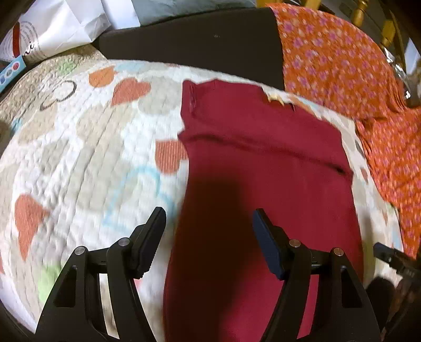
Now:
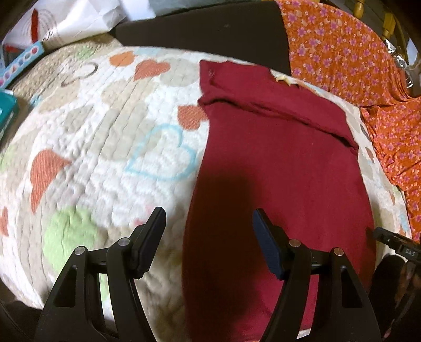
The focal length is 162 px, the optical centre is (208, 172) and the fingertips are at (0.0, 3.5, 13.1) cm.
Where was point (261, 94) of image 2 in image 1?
[251, 123]
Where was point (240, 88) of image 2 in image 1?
[226, 117]
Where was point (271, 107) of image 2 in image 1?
[261, 141]
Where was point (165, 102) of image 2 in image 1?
[142, 136]
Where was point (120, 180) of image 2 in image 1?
[98, 234]
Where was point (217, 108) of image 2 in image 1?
[199, 147]
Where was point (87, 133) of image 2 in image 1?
[62, 176]
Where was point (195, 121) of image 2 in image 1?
[174, 161]
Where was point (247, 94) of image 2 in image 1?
[234, 125]
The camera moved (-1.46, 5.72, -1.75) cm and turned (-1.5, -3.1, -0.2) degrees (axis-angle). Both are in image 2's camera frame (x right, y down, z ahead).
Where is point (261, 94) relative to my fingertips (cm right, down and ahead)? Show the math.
Same point in image 1: (251, 123)
Lens distortion: too large to triangulate
Estimated depth ≈ 25.3 cm
Right of the camera ≈ 9.5 cm
Down from the camera ≈ -13.8 cm
Offset = (right, down, depth) - fingertips = (9.5, -13.8, 25.3) - (0.0, 3.5, 13.1) = (9.5, -17.3, 12.2) cm
Between the fingers? no
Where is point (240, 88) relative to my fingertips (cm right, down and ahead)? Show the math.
Same point in image 1: (226, 117)
Lens distortion: too large to triangulate
Estimated depth ≈ 26.1 cm
Right of the camera ≈ 5.8 cm
Down from the camera ≈ -15.1 cm
Offset = (right, down, depth) - fingertips = (5.8, -15.1, 26.1) - (0.0, 3.5, 13.1) = (5.8, -18.6, 13.0) cm
Between the fingers? no
